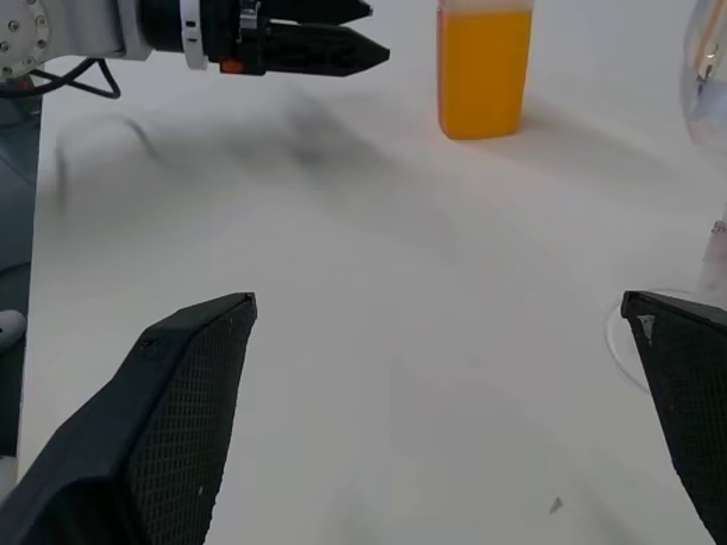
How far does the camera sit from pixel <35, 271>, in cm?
29.6 cm.
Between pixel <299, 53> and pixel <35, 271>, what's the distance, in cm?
18.6 cm.
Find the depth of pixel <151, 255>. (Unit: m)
0.298 m.
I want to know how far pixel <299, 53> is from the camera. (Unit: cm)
31.4 cm.
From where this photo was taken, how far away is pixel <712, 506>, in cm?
7.5 cm.
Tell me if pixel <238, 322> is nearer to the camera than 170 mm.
Yep.
